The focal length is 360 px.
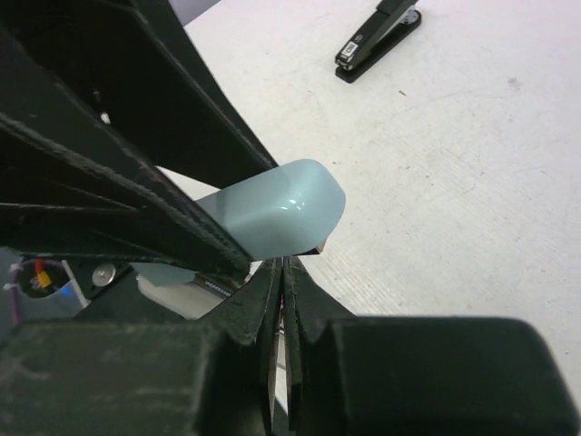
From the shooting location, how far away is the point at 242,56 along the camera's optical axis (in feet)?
1.81

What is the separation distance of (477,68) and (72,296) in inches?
22.70

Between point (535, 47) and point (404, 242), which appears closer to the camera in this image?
point (404, 242)

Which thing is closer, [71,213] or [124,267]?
[71,213]

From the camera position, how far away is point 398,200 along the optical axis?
393 mm

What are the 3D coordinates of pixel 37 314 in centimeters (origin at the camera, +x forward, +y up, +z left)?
(43.2, -12.0, 30.7)

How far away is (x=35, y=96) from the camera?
0.08 meters

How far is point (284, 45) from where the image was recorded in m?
0.54

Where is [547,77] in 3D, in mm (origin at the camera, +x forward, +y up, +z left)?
(418, 164, -307)

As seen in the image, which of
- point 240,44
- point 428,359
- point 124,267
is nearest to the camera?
point 428,359

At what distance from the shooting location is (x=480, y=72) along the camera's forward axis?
1.451 feet

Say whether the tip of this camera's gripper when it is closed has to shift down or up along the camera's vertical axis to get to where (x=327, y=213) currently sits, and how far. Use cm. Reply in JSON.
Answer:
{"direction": "up", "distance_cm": 2.0}

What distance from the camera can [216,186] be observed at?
5.51 inches

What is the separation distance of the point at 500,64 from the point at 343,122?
0.21m

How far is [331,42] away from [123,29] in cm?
47.9

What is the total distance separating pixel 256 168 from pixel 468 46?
0.47 meters

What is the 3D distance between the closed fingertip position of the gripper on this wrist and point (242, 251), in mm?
40

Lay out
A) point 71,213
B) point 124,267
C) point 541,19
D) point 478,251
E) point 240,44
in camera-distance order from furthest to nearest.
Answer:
point 240,44, point 541,19, point 124,267, point 478,251, point 71,213

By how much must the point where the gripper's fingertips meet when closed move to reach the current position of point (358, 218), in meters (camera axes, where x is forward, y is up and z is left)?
(0.245, 0.017, -0.079)

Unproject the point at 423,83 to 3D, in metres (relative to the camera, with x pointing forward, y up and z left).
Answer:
(0.454, 0.171, -0.173)

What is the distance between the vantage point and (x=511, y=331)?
0.03 meters

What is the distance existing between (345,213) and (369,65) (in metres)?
0.22

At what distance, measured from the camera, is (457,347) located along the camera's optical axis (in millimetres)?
32

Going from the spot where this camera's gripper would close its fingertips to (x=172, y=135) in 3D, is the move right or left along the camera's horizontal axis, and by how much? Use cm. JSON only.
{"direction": "left", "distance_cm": 3.9}

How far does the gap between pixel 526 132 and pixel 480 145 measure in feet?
0.17

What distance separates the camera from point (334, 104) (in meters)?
0.47

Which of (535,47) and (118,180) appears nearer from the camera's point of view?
(118,180)
